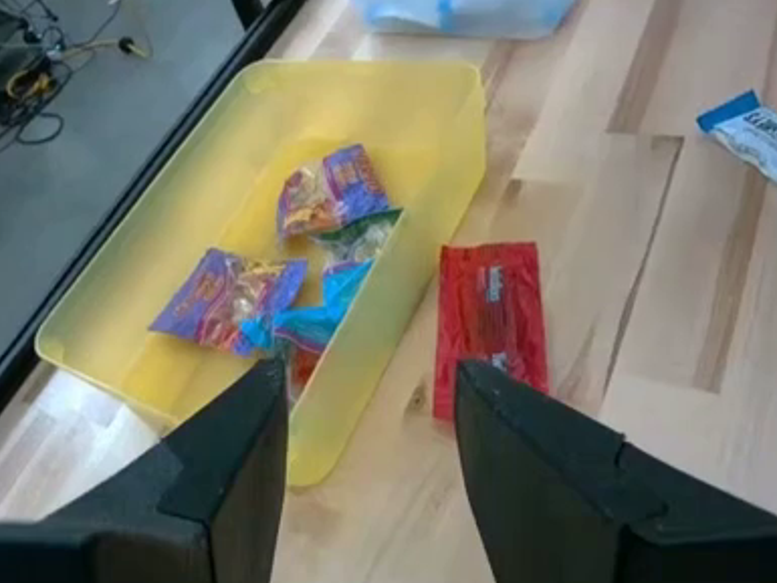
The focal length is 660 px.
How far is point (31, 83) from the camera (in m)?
2.91
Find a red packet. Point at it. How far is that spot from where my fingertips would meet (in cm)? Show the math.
Where the fingertips would meet: pixel (373, 386), depth ≈ 11.0 cm
Red packet: pixel (489, 297), depth ≈ 34.6 cm
Forward = object depth - fingertip depth = 34.6 - 11.0 = 23.6 cm
Right of the fingertips ≈ 8.3 cm
Down from the fingertips ≈ -0.6 cm
Distance = √(forward² + right² + down²) = √(23.6² + 8.3² + (-0.6)²) = 25.0 cm
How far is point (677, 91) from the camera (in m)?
0.39
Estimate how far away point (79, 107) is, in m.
2.63
